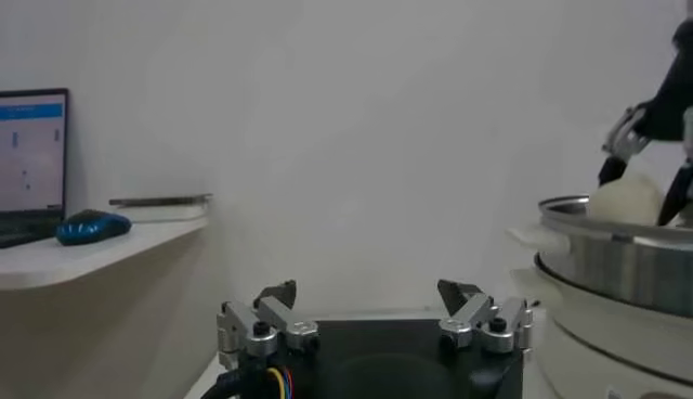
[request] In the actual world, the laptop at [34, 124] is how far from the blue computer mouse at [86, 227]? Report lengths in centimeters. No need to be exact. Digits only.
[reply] 36
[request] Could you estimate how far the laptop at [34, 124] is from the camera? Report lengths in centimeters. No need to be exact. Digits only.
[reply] 65
